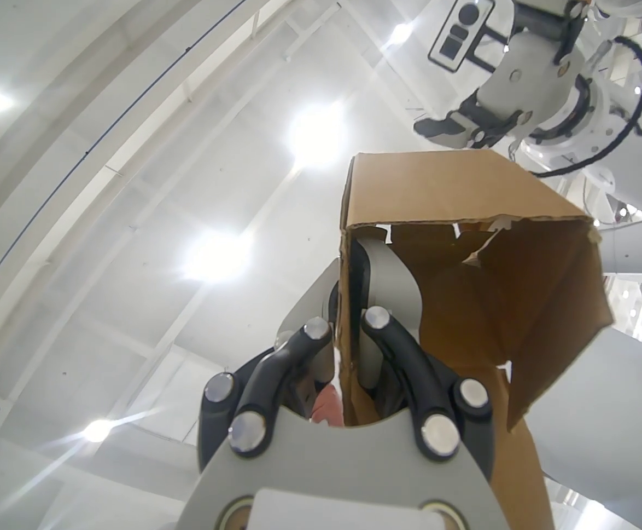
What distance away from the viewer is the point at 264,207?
3971 mm

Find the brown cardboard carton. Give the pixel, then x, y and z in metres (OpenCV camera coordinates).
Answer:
(451, 196), at (0.053, -0.027, 0.101)

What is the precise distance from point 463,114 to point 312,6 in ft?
16.843

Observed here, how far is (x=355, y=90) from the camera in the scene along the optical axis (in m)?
3.897

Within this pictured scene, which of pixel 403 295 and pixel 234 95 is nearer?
pixel 403 295

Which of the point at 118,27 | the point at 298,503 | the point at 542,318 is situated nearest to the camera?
the point at 298,503

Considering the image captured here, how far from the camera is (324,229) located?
4.118 metres

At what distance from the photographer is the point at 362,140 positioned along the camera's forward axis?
4.003 meters

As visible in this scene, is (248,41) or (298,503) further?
(248,41)

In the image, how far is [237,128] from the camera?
12.511ft

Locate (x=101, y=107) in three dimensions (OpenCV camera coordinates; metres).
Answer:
(-2.751, -1.965, 3.210)

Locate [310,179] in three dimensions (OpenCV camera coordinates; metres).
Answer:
(-0.118, -1.285, 4.017)

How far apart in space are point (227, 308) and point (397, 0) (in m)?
5.430

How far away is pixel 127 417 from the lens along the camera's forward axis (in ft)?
12.575

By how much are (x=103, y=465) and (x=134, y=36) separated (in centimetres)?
572.9

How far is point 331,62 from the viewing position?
3825mm

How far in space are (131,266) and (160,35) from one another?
10.193ft

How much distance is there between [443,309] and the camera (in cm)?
17.2
